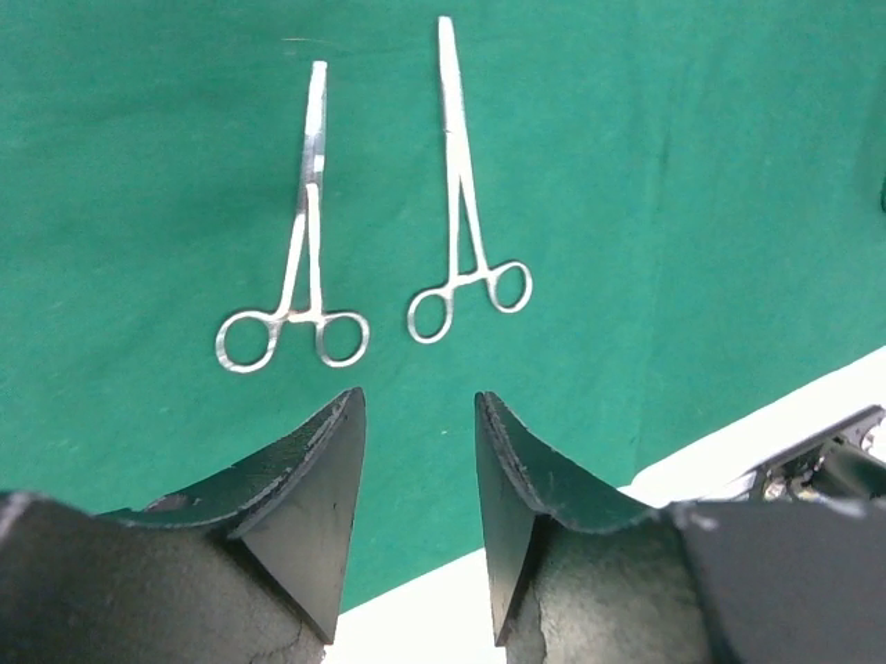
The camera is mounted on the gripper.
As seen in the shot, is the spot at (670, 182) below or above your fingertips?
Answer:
above
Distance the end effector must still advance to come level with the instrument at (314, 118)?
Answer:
4.4 in
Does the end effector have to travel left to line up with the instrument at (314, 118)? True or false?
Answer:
true
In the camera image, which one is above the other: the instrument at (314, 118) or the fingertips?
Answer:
the instrument at (314, 118)
